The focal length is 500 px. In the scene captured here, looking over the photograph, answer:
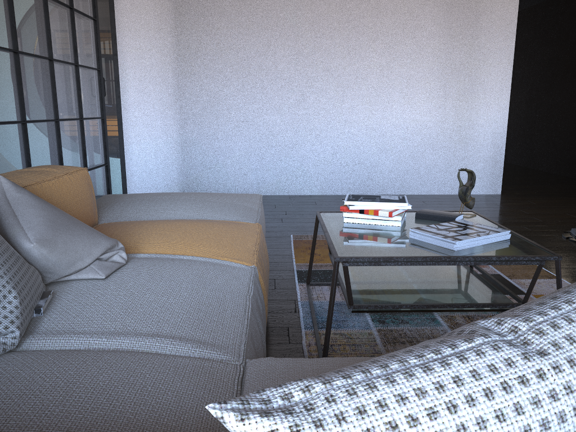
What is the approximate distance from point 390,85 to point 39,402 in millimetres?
4763

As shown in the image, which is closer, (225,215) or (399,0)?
(225,215)

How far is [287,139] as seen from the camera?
202 inches

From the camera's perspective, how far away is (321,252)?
10.3ft

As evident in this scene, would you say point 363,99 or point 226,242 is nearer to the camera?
point 226,242

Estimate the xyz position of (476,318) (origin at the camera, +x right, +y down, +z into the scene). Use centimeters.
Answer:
(81, 42, 214)

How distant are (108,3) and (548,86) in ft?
19.5

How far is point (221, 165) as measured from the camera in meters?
5.18

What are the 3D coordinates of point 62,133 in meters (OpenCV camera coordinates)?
(-1.49, -0.57, 3.28)

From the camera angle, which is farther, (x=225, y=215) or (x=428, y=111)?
(x=428, y=111)

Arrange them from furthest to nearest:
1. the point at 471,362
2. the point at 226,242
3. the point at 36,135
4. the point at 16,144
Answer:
the point at 36,135 → the point at 16,144 → the point at 226,242 → the point at 471,362

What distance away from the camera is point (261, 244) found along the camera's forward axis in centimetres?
208

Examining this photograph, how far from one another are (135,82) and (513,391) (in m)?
5.13

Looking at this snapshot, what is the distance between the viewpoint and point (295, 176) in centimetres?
522

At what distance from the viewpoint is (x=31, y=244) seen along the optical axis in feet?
4.01

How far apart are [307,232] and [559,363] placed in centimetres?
330

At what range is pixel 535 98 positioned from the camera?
7.48 m

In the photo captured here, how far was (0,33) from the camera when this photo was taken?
256 centimetres

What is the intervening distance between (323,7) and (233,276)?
4035 millimetres

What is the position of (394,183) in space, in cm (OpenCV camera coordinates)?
(112, -38, 526)

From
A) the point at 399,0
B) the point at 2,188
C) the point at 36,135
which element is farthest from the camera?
the point at 399,0

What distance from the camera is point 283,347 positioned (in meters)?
1.90

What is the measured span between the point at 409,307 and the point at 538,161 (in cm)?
668
